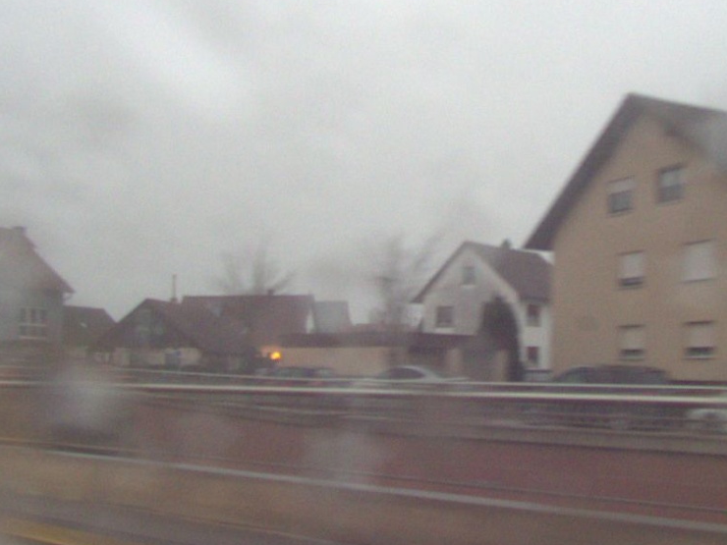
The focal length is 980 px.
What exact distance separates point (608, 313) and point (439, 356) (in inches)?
264

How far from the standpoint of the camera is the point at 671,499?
542 inches

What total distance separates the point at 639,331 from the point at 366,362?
1016cm

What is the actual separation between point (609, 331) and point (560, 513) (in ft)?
75.8

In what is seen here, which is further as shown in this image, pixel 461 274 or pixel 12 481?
pixel 461 274

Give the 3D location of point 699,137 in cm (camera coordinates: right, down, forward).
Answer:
(1161, -450, 3364)

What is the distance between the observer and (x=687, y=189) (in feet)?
110

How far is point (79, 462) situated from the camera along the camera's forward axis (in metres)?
9.07

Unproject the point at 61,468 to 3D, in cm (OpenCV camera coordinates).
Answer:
(-279, 178, 915)

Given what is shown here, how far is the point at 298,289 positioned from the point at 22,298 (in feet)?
140

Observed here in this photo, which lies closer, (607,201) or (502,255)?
(607,201)

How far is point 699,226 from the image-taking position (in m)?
33.0

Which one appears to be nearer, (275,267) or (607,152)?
(275,267)

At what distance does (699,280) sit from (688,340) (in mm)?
2087

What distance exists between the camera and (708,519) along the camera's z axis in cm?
1322

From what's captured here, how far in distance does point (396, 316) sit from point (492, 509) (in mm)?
8886

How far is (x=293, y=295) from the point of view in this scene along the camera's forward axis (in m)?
28.5

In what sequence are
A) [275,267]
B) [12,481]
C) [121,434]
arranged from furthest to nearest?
[275,267] → [12,481] → [121,434]

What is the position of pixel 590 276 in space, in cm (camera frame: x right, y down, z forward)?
(901, 17, 3844)

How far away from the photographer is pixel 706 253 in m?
32.8

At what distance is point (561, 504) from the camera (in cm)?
1501

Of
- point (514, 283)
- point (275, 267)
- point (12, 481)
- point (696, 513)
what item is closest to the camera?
point (12, 481)

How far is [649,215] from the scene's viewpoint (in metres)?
35.4
